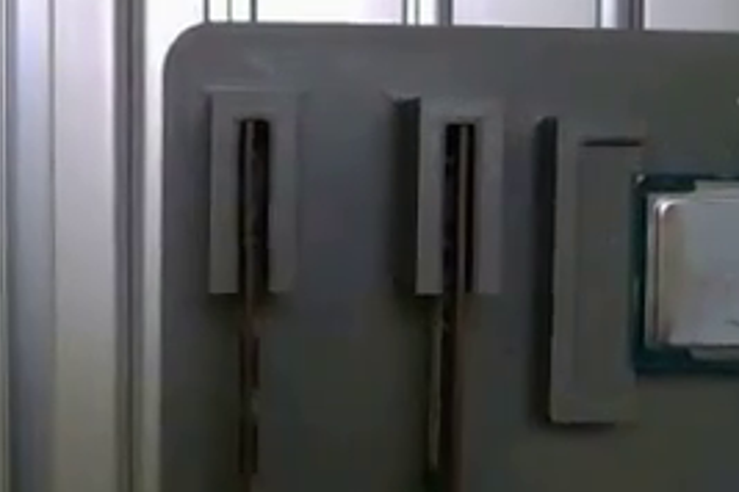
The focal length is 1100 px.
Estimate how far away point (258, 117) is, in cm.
18.7
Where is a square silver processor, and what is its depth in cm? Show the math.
Location: (732, 244)
Edge pixels: (727, 181), (727, 357)
Span in the image = 357 - 181 = 176 px
Real span ≈ 3.3 cm
Distance = focal length * real span / span in the image = 1100 * 3.3 / 176 = 20.6 cm
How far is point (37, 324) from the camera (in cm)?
21.7
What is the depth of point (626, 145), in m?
0.205
